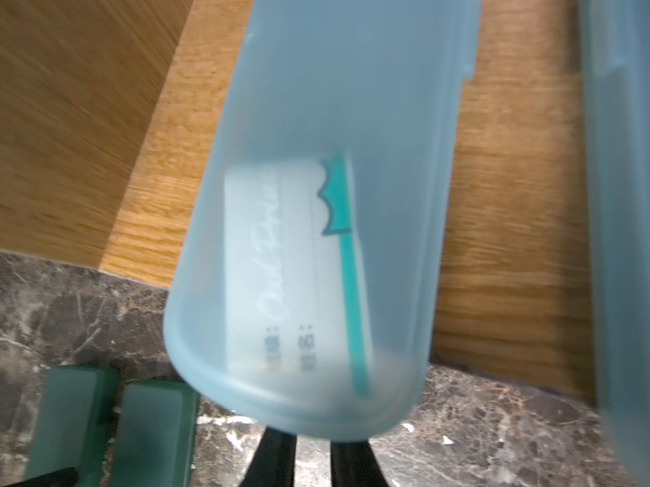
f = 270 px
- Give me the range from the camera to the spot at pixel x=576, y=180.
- approximately 8.2 cm
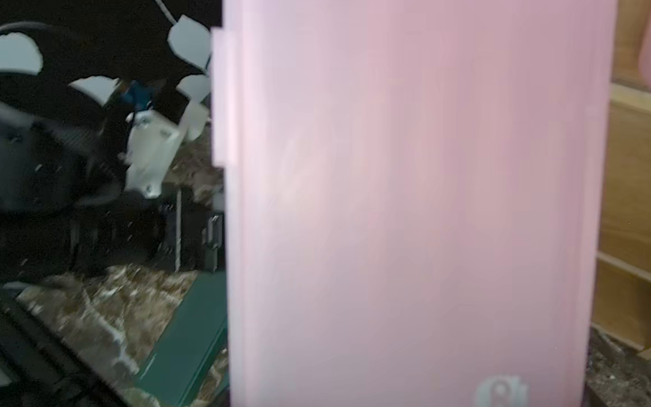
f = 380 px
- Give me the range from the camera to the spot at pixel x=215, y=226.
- approximately 33.1 cm
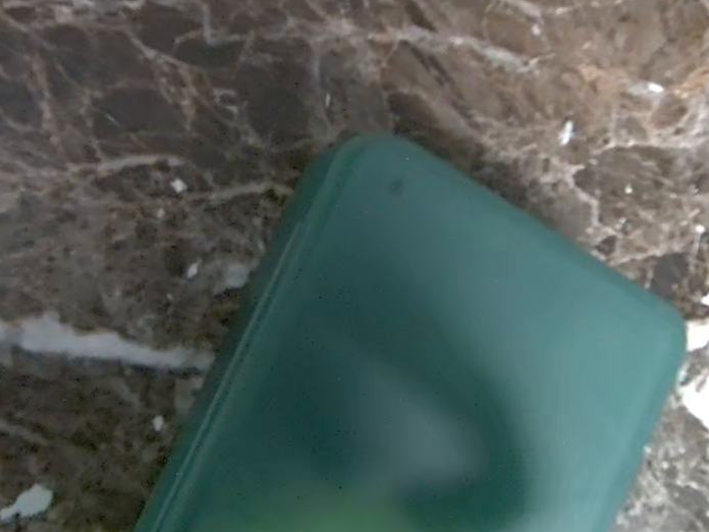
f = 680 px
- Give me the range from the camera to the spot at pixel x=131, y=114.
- approximately 11.4 cm
